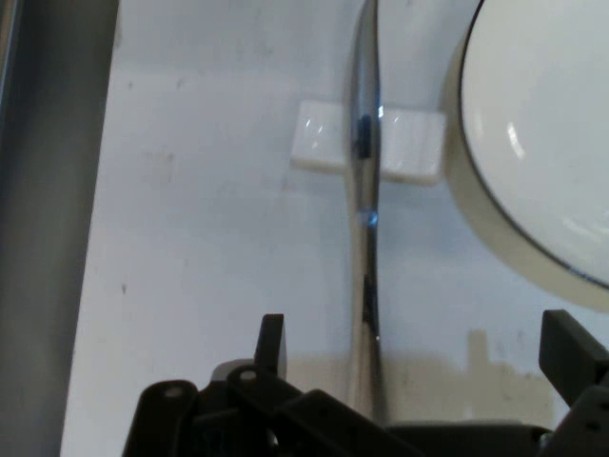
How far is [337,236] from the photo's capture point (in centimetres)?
29.4

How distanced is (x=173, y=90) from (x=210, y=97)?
2.4 cm

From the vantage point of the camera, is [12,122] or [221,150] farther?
[12,122]

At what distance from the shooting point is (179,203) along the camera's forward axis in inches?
12.53

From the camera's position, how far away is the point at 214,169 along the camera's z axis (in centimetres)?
31.6

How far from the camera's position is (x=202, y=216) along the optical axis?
31.4 centimetres

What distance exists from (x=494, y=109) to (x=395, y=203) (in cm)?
6.4

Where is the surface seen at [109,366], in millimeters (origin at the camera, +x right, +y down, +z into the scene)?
(-106, 75, 315)

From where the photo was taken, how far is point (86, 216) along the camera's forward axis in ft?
1.17

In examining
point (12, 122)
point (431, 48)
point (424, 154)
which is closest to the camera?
point (424, 154)

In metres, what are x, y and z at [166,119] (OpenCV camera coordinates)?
(-0.078, -0.062, 0.328)

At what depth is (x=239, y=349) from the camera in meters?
0.30

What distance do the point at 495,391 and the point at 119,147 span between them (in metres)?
0.24

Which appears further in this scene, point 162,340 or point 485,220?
point 162,340

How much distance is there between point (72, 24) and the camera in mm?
372

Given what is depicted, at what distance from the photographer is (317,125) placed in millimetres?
289

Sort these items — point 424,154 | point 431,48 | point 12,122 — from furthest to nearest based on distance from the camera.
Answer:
point 12,122 > point 431,48 > point 424,154

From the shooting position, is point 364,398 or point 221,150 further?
point 221,150

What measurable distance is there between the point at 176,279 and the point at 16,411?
0.14 metres

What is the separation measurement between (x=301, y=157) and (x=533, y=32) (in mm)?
122

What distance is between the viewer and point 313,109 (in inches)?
11.43

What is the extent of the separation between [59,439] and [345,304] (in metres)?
0.19

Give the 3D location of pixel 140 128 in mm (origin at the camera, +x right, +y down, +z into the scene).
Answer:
(-94, -57, 331)
